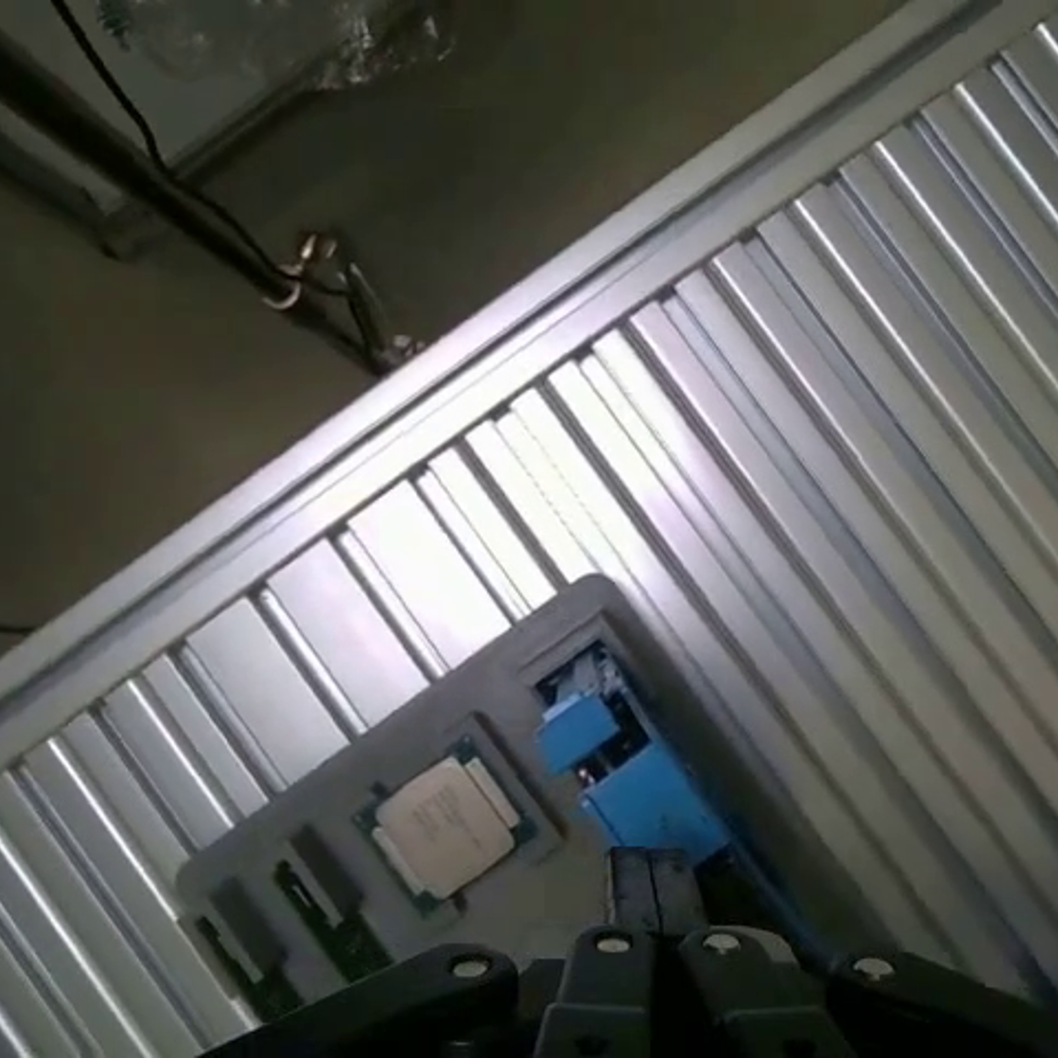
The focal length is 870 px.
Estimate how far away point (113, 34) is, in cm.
108.7
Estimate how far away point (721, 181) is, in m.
0.341
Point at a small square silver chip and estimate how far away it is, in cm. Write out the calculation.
Location: (450, 827)
Endpoints: (395, 865), (499, 787)
Apparent size = sqrt((499 - 395)^2 + (865 - 787)^2) = 130 px
True size: about 4.7 cm
Distance from the camera = focal length * true size / apparent size = 870 * 4.7 / 130 = 31.5 cm
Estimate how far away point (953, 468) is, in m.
0.334
